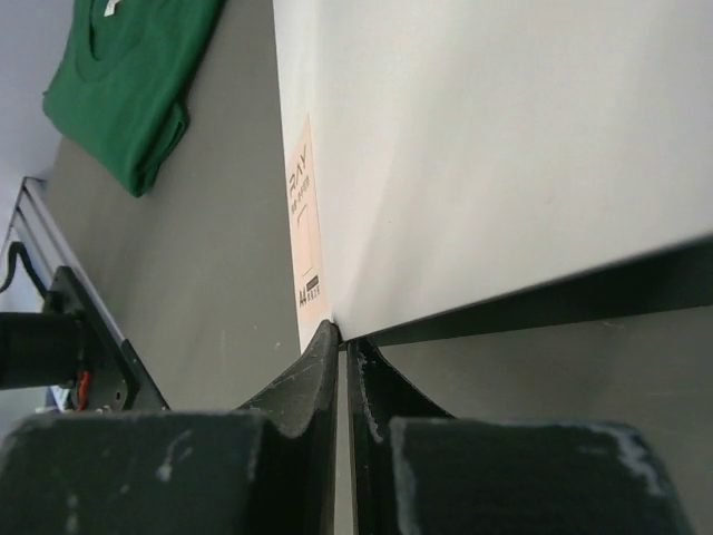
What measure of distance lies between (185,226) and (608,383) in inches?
10.98

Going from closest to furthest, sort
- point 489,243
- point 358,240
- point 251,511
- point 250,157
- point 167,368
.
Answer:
point 251,511, point 489,243, point 358,240, point 250,157, point 167,368

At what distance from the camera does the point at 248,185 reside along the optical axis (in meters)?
0.273

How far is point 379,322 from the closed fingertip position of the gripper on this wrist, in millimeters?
27

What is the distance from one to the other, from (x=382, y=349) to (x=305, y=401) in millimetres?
120

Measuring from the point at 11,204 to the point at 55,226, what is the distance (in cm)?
13.7

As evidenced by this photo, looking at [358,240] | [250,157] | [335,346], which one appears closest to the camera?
[335,346]

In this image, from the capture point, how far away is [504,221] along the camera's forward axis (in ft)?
0.273

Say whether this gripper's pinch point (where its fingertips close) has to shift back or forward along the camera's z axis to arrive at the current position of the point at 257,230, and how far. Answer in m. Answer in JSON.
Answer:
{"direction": "forward", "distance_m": 0.114}

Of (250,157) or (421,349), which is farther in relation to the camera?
(250,157)

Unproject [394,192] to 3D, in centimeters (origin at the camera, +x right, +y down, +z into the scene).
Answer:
(1.1, -2.2, 12.3)

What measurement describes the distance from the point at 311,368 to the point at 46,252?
0.519 m

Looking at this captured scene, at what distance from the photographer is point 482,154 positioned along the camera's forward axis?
9.1 cm

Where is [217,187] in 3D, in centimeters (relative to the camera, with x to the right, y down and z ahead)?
(-9.4, -5.6, 29.4)

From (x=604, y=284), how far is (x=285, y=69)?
18.2 cm

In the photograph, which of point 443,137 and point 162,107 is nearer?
point 443,137

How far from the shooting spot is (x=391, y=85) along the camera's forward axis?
0.126 m

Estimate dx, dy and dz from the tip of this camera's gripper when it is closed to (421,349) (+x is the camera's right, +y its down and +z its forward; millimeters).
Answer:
(32, 13, 38)

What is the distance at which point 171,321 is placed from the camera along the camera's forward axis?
316 millimetres

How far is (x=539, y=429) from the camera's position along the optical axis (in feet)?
0.110

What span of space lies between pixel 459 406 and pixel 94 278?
374mm

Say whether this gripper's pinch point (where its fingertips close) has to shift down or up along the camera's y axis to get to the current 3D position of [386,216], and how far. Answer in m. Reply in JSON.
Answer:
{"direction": "up", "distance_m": 0.036}

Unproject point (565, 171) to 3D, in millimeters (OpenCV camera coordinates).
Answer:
(34, -16, 71)

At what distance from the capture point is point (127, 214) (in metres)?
0.376

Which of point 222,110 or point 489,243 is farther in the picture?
point 222,110

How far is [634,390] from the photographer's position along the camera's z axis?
0.140m

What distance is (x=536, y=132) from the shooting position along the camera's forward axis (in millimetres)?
78
